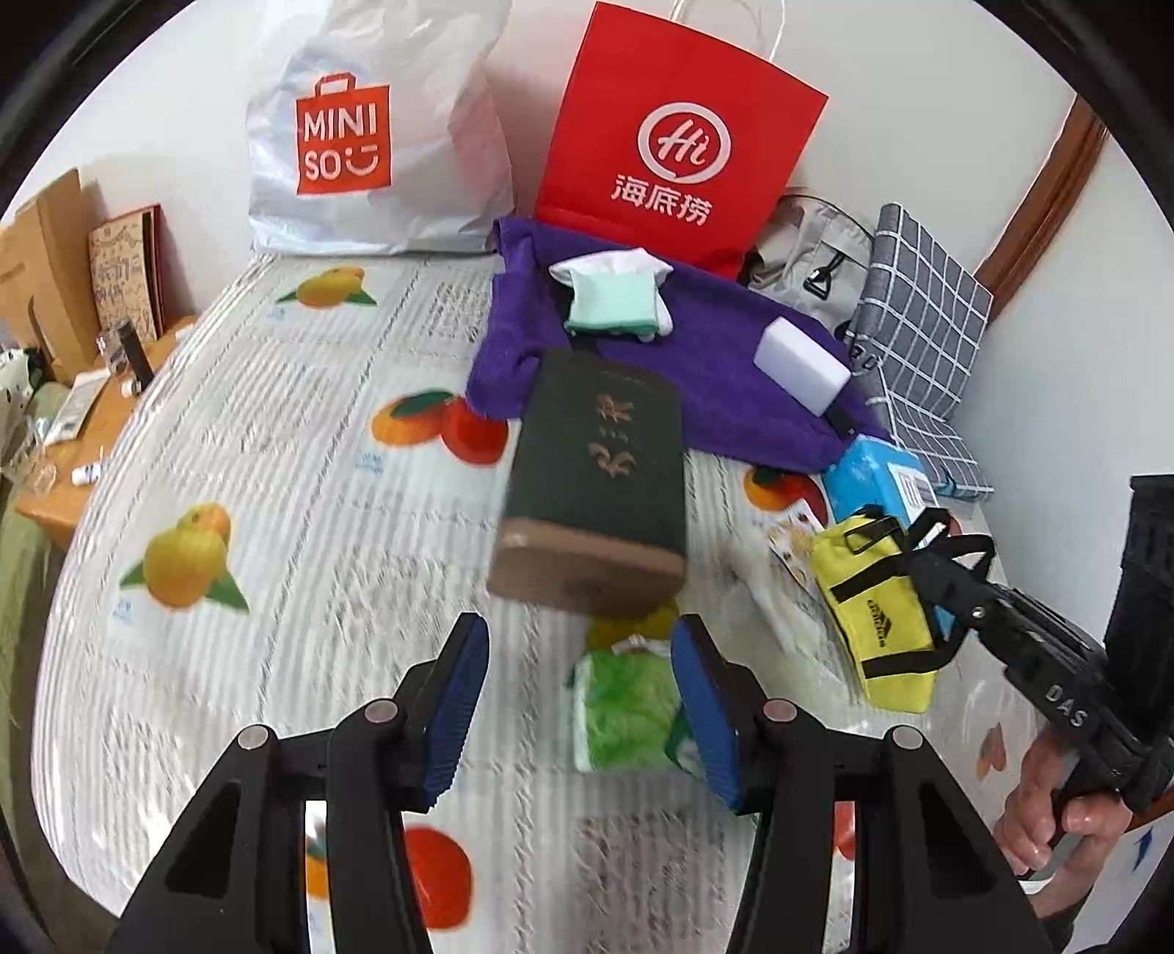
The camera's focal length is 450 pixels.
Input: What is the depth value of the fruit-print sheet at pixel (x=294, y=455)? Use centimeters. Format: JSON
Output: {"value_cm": 22.0}
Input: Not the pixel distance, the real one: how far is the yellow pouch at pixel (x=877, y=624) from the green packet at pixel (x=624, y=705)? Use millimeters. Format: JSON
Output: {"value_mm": 142}
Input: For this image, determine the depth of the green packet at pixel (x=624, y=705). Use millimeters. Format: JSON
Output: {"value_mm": 176}
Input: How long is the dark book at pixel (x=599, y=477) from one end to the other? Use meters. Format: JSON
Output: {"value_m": 0.131}
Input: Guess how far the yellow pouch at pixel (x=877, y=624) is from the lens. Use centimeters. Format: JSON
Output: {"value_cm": 19.5}
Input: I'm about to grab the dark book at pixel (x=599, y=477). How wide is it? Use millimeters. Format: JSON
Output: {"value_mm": 76}
